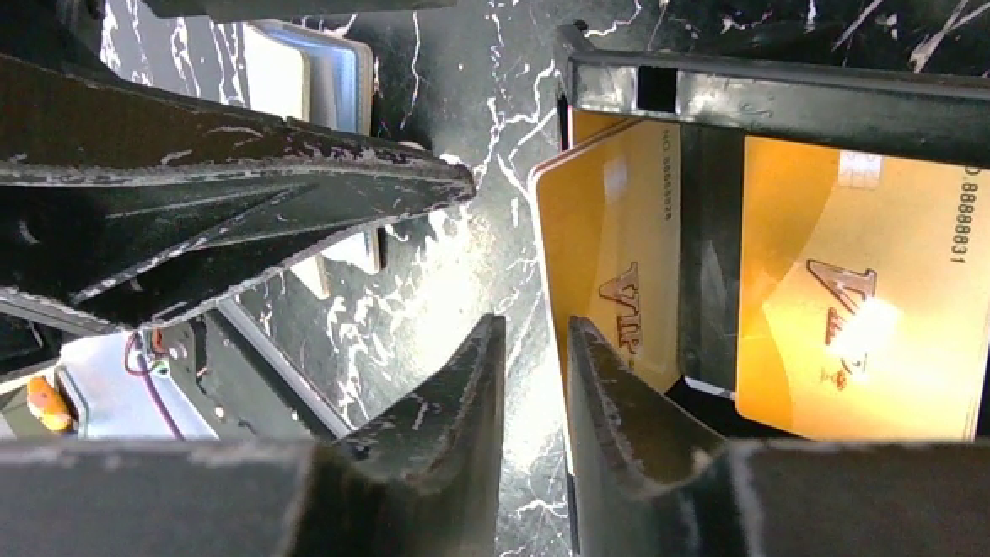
1. Fingertips to the yellow card at pixel x=867, y=299, what's the distance, in centimeters? Round it.
8
